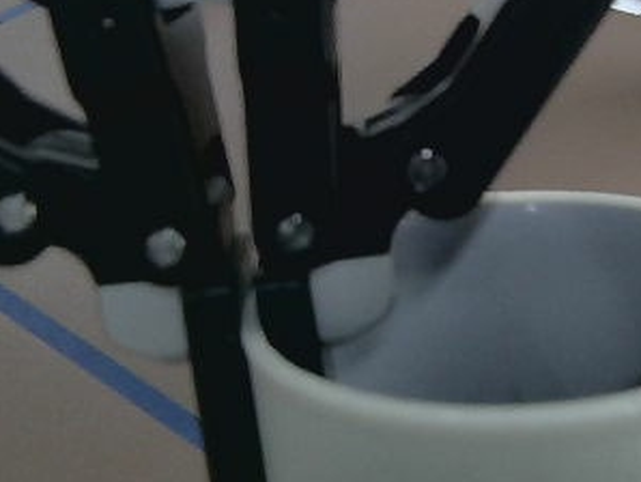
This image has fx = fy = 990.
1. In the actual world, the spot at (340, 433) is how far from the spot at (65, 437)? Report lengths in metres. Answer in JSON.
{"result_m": 0.280}
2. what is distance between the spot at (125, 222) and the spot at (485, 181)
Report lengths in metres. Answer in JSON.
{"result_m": 0.045}
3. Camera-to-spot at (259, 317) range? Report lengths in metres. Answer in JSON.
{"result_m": 0.131}
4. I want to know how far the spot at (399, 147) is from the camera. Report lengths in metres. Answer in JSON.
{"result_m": 0.123}
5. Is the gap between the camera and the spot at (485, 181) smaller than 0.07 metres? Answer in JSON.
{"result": false}
